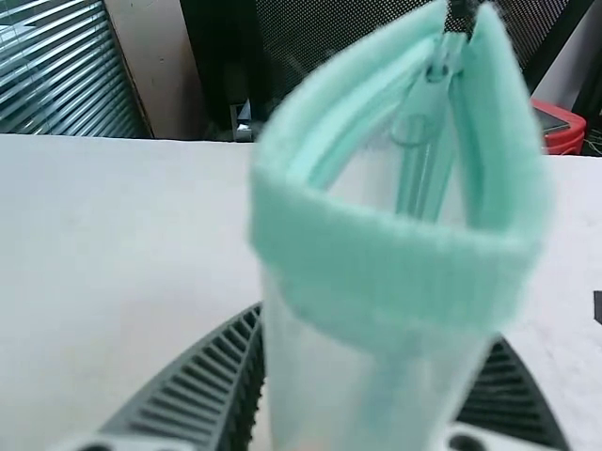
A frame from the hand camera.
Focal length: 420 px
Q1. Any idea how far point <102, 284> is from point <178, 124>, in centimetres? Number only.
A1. 99.6

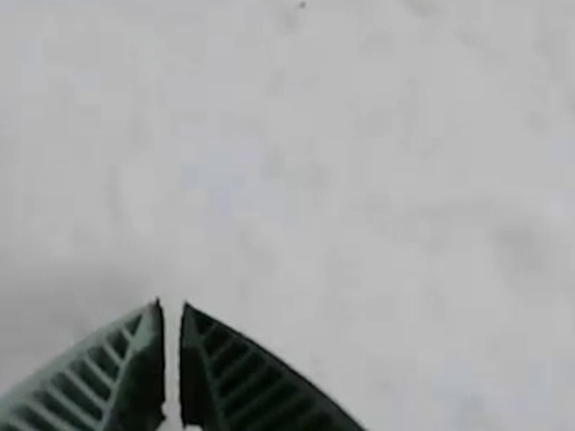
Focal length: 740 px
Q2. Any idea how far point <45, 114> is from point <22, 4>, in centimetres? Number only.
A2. 3.0

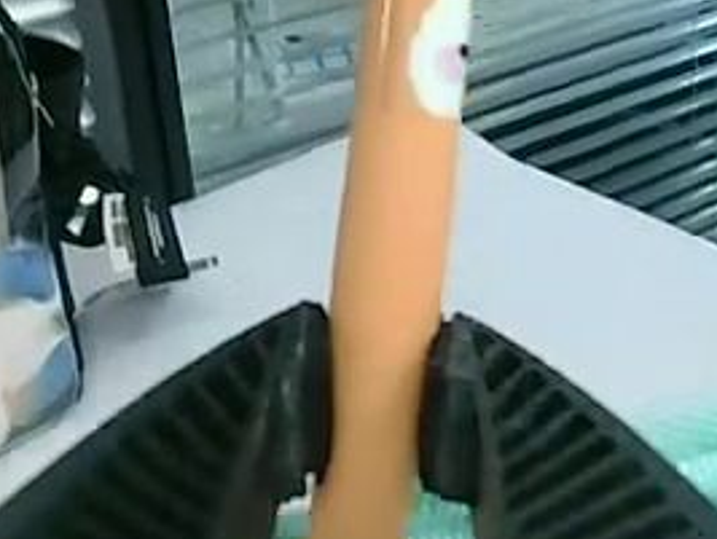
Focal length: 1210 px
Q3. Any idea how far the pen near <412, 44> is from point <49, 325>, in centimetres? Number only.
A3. 38.6

